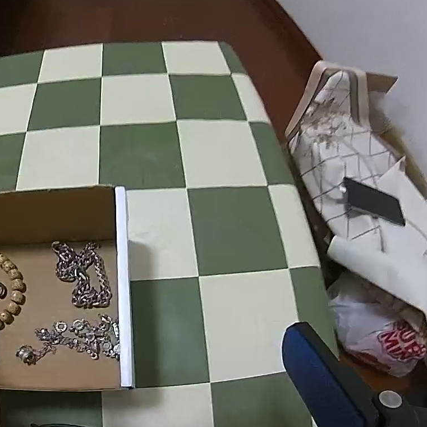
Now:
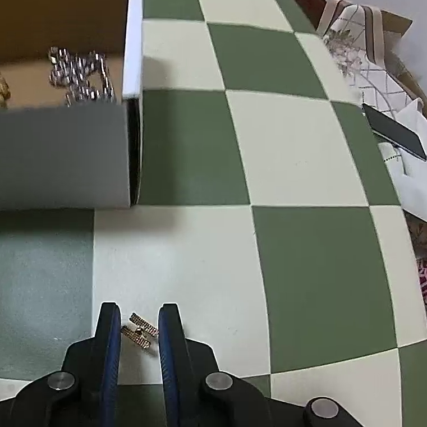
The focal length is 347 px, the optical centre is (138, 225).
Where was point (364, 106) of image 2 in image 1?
[345, 180]
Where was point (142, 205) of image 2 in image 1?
[134, 387]
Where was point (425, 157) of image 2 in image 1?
[403, 223]
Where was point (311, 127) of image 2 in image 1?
[268, 303]
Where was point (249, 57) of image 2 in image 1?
[223, 228]
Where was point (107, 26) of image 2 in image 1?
[100, 226]
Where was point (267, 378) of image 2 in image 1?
out of view
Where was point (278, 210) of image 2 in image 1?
[231, 383]
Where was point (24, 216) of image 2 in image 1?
[53, 395]
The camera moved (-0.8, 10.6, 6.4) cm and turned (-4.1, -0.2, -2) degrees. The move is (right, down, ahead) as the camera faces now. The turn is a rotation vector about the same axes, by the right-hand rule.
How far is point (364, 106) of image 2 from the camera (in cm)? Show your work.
Same point in image 1: (345, 180)
Lens distortion: too large to triangulate
Depth ≈ 51.5 cm
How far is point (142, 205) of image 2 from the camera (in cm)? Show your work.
Same point in image 1: (134, 387)
Lens distortion: too large to triangulate
Depth ≈ 16.6 cm
